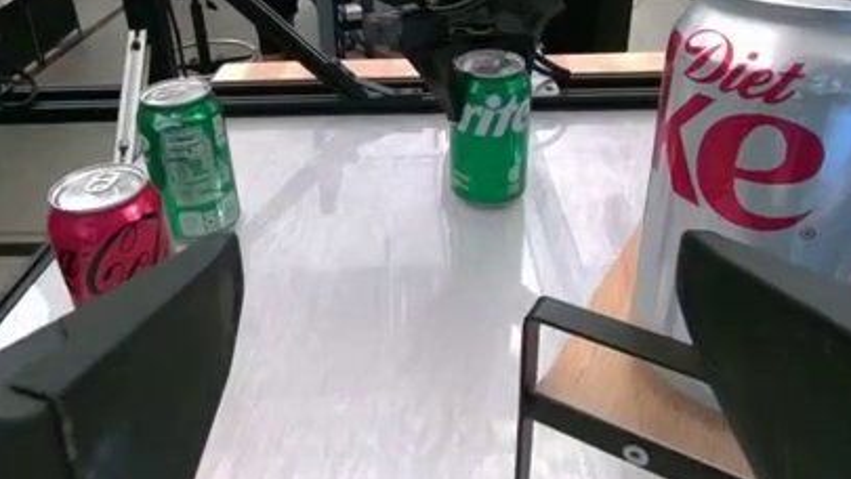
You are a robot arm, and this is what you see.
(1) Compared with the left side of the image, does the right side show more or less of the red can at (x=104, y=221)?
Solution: Less.
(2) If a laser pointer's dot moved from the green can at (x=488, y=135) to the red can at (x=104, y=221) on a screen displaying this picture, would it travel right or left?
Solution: Left.
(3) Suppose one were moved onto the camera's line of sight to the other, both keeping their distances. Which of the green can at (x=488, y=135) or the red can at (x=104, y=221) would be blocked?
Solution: The green can.
